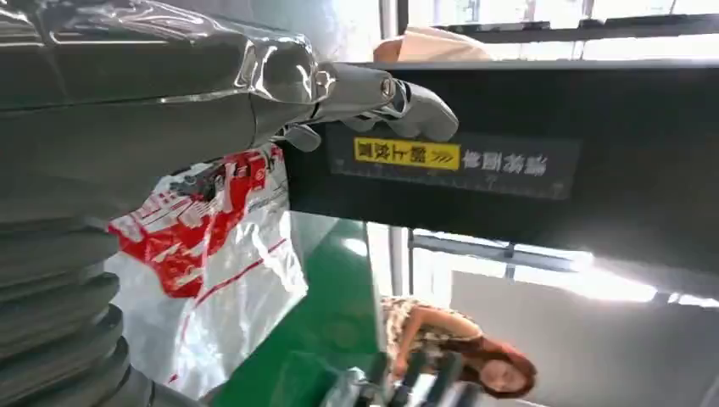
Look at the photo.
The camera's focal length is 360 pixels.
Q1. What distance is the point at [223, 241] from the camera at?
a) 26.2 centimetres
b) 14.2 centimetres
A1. a

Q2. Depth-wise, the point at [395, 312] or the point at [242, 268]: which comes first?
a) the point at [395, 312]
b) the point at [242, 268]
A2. b

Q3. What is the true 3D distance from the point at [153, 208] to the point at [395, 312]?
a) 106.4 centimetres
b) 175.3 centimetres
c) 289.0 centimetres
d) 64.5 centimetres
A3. b

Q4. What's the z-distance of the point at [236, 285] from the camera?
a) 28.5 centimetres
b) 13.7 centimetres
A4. a

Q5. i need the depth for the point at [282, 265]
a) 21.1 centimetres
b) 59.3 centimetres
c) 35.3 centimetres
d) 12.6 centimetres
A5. c

